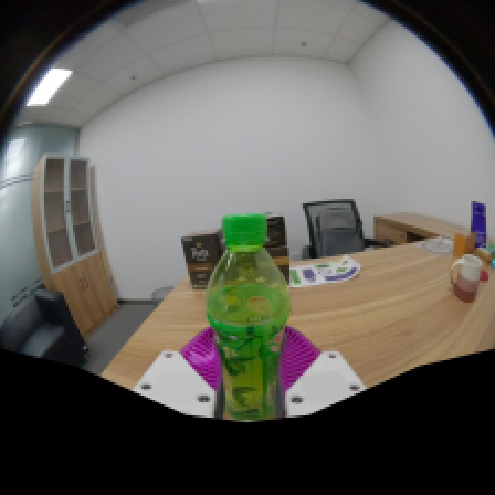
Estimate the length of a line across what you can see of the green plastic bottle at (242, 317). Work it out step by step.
Actual size ~ 4.4 cm
Edge pixels: (208, 317), (288, 317)
Apparent size = 288 - 208 = 80 px
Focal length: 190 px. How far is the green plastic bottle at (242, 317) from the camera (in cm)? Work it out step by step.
Distance = focal length * actual size / apparent size = 190 * 4.4 / 80 = 10.5 cm
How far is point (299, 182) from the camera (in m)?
1.558
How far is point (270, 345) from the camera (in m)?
0.101
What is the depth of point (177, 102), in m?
1.453
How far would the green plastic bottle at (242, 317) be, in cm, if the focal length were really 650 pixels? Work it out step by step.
Distance = focal length * actual size / apparent size = 650 * 4.4 / 80 = 35.8 cm
